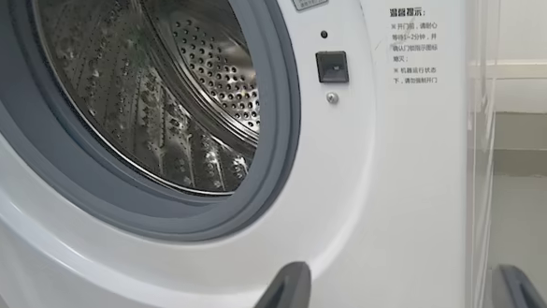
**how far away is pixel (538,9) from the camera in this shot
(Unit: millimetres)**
about 965 mm

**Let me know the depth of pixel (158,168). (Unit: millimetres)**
about 575 mm

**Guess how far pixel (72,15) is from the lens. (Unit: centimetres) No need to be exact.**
about 56 cm

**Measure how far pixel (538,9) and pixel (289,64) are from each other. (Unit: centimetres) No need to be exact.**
about 89 cm

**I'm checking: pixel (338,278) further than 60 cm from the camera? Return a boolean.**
false

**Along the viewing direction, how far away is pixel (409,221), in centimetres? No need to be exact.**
about 33 cm

